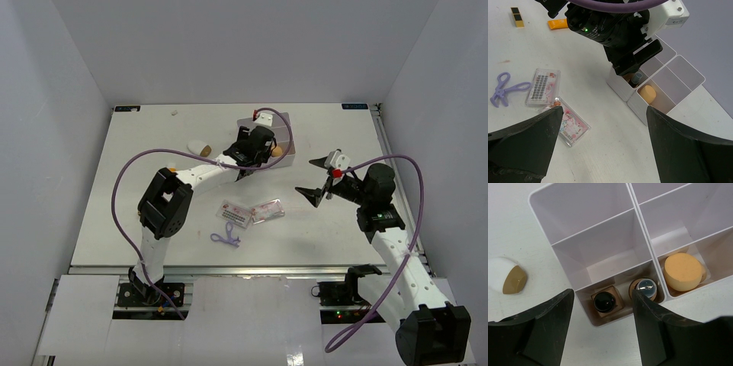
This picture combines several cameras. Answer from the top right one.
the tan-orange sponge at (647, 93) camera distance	369 mm
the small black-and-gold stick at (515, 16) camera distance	478 mm
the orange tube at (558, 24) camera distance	522 mm
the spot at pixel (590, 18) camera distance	192 mm
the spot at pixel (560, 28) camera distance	530 mm
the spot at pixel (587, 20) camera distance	192 mm
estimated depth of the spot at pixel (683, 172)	76 mm
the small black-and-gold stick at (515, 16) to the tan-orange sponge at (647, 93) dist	480 mm
